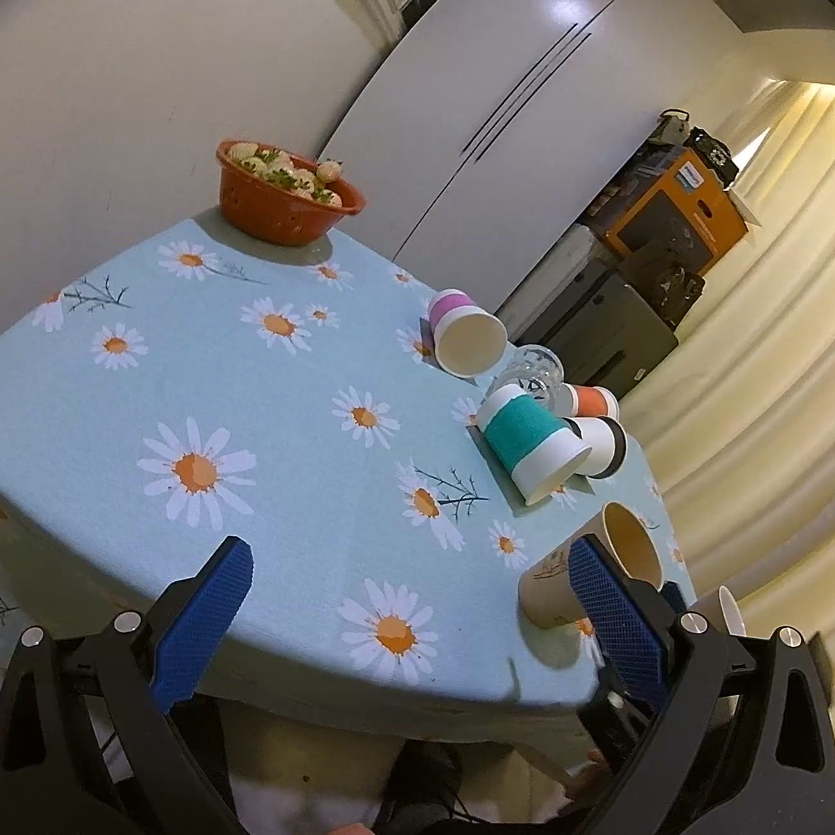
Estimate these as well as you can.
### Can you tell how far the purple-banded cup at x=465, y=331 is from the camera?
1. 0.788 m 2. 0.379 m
2

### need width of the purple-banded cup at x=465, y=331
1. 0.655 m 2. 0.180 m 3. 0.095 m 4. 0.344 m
3

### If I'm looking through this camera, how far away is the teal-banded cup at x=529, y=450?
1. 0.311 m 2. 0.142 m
1

